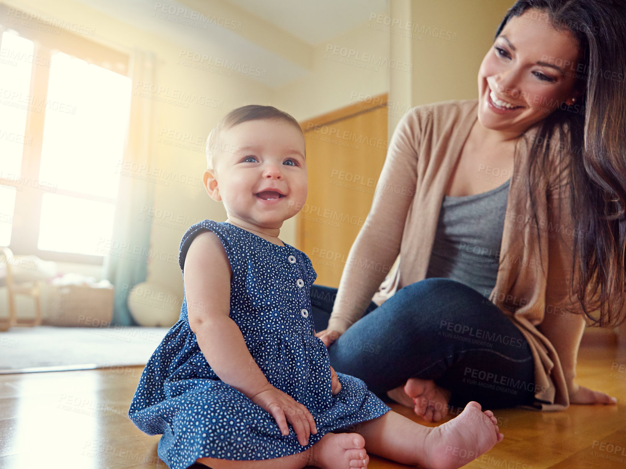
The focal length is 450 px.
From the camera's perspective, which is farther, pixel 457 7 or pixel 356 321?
pixel 457 7

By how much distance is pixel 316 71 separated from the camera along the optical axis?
10.0ft

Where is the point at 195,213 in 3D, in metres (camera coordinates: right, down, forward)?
(-0.92, -0.17, 3.51)

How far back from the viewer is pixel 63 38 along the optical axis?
307 centimetres

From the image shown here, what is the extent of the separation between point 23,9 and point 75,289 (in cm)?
182

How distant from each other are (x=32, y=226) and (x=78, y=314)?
2.16 feet

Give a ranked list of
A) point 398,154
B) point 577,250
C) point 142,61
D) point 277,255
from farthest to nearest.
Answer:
point 142,61
point 398,154
point 577,250
point 277,255

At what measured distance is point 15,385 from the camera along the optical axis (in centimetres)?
123

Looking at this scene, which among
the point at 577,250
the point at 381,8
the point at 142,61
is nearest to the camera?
the point at 577,250

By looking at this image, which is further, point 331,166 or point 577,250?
point 331,166

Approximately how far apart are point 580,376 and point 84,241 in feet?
10.3

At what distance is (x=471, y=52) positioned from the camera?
2875 millimetres

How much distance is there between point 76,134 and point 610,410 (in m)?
3.31

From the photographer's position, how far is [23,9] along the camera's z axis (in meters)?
2.85

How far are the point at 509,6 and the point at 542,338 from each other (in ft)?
9.62

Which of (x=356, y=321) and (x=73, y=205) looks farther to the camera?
(x=73, y=205)

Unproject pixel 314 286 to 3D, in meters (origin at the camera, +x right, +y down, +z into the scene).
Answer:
(0.01, 0.15, 1.33)

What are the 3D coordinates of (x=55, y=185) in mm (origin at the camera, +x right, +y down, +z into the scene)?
(-1758, -336, 3062)

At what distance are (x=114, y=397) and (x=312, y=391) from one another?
0.65 m

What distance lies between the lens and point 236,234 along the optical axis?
0.67 m

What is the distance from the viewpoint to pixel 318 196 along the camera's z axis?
10.7ft

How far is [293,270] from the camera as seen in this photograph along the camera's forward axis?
0.74 meters

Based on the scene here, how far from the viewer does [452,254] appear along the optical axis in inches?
48.7
